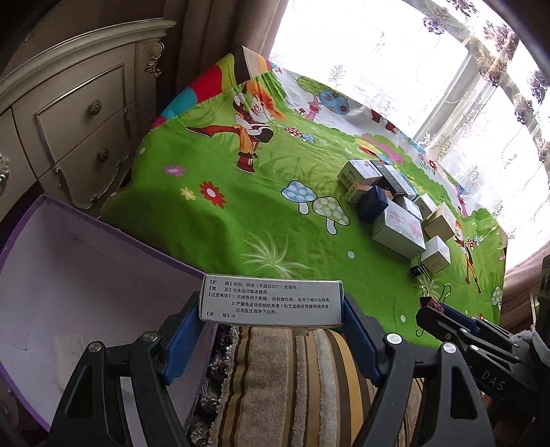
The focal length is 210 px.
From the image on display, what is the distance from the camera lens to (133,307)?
21.5 centimetres

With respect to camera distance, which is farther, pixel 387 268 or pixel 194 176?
pixel 387 268

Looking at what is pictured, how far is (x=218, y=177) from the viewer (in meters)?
0.239

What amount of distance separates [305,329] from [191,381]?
0.338ft

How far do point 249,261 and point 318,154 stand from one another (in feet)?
0.840

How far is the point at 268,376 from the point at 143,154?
251mm

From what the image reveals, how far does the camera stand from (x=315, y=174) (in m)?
0.317

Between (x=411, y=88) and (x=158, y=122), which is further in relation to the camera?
(x=411, y=88)

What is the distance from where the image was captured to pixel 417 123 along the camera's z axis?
53.3 cm

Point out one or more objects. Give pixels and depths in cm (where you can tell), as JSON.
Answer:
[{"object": "white medicine box", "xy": [271, 303], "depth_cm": 9.9}, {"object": "cream dresser", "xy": [69, 113]}, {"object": "open purple box", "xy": [102, 261], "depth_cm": 24.1}, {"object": "bright window", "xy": [412, 69]}]

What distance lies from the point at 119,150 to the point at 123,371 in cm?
47.9

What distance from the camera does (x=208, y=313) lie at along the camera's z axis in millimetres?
94

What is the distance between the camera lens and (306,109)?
1.546 ft

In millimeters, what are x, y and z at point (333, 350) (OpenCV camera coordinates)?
(51, 92, 149)

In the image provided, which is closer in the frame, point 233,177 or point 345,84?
point 233,177

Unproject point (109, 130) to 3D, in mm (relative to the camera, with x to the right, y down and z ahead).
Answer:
(-327, -216, 294)

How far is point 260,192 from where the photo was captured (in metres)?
0.252

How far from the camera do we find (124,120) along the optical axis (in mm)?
329
